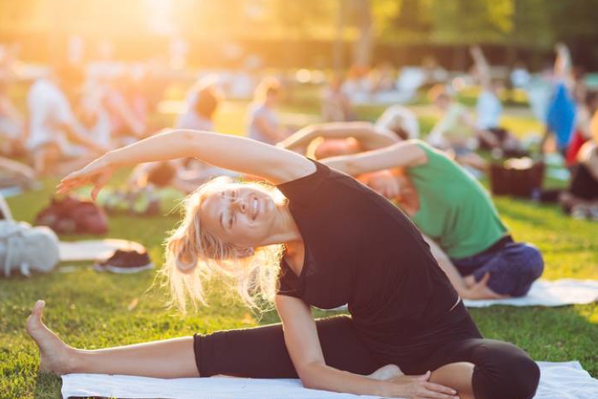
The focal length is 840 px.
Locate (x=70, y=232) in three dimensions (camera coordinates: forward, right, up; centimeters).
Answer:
(777, -212, -30)

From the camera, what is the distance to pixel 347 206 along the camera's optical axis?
340 cm

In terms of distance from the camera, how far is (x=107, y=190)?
9.28 meters

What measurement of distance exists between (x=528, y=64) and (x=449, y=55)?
3.85 m

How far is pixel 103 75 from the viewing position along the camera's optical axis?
1454cm

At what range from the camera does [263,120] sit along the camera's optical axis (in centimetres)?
1136

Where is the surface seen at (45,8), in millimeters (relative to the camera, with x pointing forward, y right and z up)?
(53822, -16351, 12332)

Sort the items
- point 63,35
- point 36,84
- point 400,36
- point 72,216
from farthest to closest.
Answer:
point 400,36
point 63,35
point 36,84
point 72,216

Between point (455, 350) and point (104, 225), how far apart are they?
5.03 m

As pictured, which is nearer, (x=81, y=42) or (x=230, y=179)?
(x=230, y=179)

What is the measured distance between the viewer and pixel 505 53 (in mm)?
41361

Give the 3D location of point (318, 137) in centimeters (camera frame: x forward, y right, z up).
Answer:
(527, 12, 39)

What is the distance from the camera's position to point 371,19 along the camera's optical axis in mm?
27485

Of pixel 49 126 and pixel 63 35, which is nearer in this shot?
pixel 49 126

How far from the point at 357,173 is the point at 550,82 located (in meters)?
13.5

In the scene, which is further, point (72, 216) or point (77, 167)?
point (77, 167)

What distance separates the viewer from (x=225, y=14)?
3813cm

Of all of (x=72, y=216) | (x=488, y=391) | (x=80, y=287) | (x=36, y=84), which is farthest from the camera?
(x=36, y=84)

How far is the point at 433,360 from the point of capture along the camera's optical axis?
11.6 ft

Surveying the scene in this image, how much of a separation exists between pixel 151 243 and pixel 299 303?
4.13m

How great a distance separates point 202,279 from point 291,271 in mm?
2158

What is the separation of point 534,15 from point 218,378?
34358 millimetres

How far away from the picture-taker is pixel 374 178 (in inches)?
193
